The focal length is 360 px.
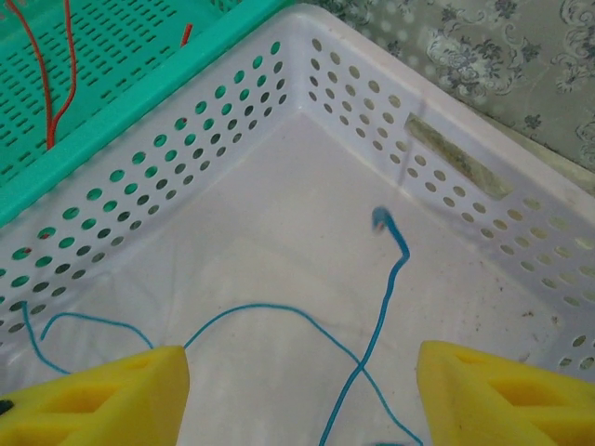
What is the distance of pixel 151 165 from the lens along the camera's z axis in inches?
8.01

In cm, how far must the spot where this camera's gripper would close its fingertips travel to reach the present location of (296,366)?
13.5

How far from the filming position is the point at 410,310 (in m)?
0.228

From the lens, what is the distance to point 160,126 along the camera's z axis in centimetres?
18.7

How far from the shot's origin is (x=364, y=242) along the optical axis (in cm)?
24.3

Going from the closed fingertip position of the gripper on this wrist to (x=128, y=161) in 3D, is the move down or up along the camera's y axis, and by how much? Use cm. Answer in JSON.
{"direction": "up", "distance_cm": 6.8}

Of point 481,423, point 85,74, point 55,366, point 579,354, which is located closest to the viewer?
point 481,423

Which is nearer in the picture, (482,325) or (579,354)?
(579,354)

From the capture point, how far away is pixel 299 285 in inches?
9.23

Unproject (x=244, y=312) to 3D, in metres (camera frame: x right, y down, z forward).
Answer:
(-0.035, 0.056, 0.230)

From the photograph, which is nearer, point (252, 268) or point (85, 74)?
point (252, 268)

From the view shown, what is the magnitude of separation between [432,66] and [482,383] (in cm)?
26.2

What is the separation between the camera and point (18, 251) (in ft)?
0.581

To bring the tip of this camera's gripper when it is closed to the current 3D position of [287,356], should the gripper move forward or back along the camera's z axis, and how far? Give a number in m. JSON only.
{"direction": "forward", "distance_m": 0.127}

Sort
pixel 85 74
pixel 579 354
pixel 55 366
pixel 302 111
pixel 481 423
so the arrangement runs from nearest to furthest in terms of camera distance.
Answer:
pixel 481 423 → pixel 579 354 → pixel 55 366 → pixel 302 111 → pixel 85 74

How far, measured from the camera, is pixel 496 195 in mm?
197

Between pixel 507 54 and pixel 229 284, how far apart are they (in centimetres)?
23.3

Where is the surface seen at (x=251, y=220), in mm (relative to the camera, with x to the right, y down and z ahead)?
(-32, -2, 249)

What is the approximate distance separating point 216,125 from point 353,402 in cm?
18.5

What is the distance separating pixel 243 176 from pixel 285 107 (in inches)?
2.37

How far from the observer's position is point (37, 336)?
22.4cm

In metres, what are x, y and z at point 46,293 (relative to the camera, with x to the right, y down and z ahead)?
(-0.146, 0.040, 0.208)

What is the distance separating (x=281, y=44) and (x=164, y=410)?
20.2 cm

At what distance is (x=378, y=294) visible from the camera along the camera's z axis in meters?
0.232

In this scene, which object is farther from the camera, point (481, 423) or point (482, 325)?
point (482, 325)

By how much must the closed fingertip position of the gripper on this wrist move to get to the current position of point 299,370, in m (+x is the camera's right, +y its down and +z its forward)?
(0.000, 0.053, 0.125)

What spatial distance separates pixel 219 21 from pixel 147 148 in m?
0.073
